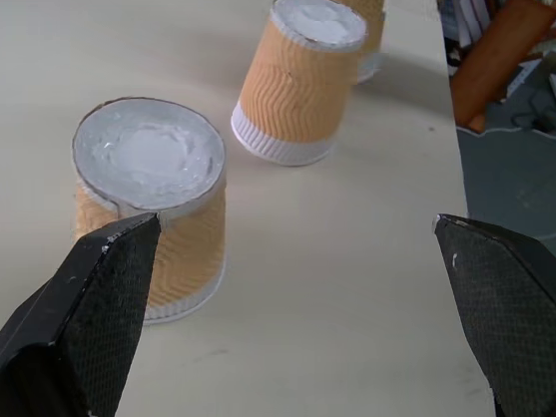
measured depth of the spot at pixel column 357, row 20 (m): 0.215
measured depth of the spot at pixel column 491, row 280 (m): 0.080
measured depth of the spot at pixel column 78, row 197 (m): 0.136
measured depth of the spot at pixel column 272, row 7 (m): 0.207
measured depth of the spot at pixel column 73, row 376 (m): 0.060
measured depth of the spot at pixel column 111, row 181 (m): 0.129
